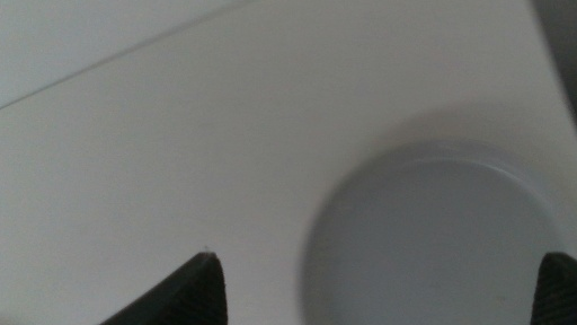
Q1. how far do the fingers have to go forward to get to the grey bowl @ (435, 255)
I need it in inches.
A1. 7.7

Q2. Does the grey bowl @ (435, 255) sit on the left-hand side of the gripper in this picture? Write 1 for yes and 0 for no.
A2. 0

